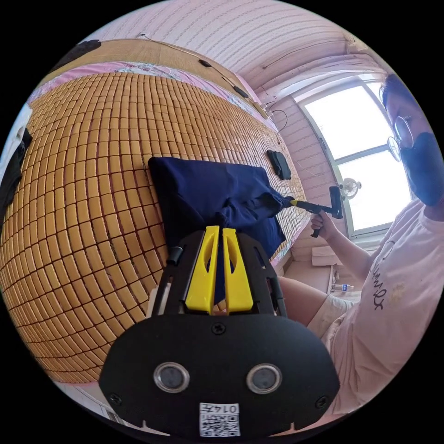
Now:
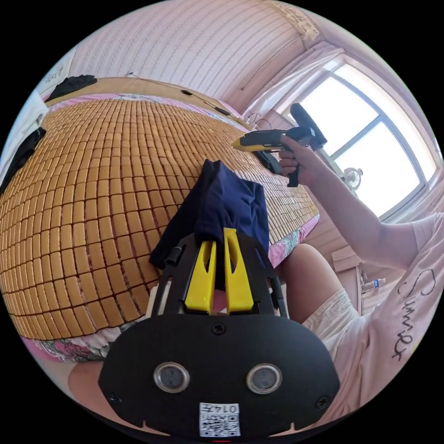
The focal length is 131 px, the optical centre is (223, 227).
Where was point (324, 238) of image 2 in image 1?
[309, 233]
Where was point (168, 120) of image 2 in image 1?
[189, 113]
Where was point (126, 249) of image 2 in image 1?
hidden
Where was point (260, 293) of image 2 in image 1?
on the gripper
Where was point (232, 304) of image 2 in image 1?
on the gripper
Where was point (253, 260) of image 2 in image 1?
on the gripper
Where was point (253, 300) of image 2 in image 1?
on the gripper
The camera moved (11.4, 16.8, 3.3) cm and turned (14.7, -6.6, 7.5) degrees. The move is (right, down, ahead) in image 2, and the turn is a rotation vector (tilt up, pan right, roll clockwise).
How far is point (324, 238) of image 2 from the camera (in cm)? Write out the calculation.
Match in image 1: (309, 233)
Lens distortion: too large to triangulate
Estimated depth ≈ 149.0 cm
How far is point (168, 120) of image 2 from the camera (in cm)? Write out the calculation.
Match in image 1: (189, 113)
Lens distortion: too large to triangulate
Estimated depth ≈ 40.3 cm
